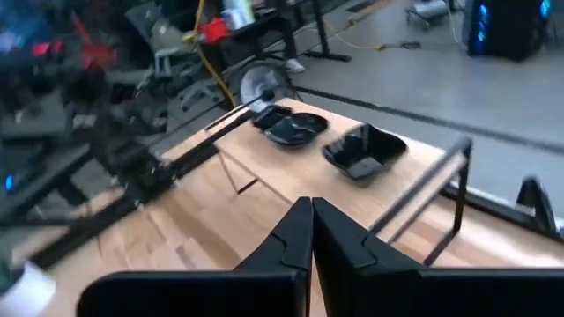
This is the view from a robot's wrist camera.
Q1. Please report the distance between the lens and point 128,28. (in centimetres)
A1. About 302.4 centimetres.

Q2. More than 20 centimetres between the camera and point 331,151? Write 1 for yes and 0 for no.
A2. 1

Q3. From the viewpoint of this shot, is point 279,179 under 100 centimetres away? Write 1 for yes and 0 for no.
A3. 1

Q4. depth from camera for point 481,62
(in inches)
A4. About 95.6 inches.

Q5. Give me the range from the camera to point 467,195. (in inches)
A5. About 19.1 inches.

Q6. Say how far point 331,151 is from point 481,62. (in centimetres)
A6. About 270.4 centimetres.

